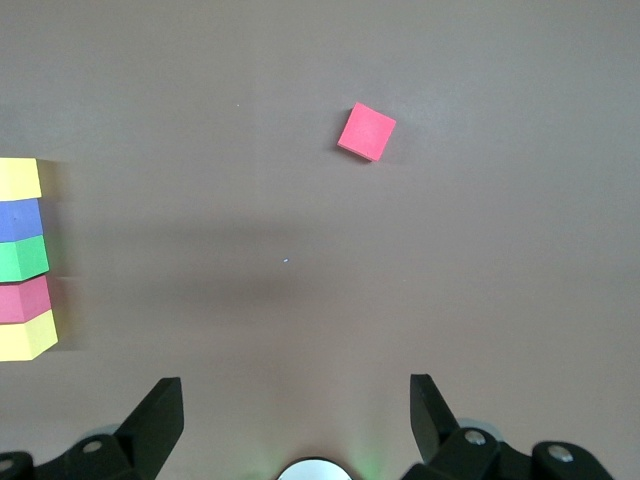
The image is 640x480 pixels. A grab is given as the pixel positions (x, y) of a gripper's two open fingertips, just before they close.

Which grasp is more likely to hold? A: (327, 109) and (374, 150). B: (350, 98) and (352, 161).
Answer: B

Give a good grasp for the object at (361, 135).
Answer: [[339, 121], [389, 146]]

